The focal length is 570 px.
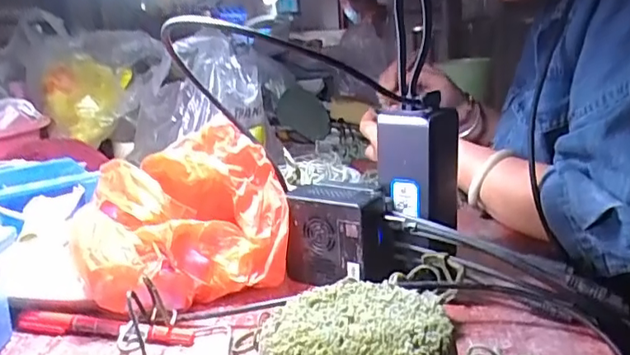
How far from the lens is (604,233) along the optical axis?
465 millimetres

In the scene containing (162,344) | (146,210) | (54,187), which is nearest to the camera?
(162,344)

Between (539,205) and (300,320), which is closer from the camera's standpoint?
(300,320)

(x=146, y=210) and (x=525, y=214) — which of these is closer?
(x=146, y=210)

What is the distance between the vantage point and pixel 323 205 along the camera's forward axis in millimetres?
433

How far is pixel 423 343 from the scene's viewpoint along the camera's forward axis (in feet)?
0.943

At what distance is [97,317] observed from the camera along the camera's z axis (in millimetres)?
416

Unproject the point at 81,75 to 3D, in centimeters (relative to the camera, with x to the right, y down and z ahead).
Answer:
(-34.5, -15.0, 84.5)

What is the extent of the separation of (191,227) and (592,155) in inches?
13.00

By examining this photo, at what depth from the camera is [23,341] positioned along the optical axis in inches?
15.80

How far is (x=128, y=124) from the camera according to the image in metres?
0.953

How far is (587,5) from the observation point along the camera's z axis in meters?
0.516

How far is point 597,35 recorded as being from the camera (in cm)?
49.4

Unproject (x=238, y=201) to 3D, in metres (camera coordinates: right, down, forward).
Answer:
(-0.062, 0.019, 0.463)

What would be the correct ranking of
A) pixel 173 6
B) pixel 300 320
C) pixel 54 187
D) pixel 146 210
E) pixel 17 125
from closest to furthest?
pixel 300 320 → pixel 146 210 → pixel 54 187 → pixel 17 125 → pixel 173 6

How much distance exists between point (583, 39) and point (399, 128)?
210mm

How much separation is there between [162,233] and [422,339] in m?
0.213

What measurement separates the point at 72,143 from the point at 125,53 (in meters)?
0.183

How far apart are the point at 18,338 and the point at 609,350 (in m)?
0.392

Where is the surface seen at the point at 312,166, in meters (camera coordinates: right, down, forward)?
(-0.002, -0.011, 0.547)

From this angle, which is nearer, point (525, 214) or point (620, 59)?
point (620, 59)

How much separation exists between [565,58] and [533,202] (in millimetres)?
135

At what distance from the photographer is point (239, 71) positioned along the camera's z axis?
0.689 meters
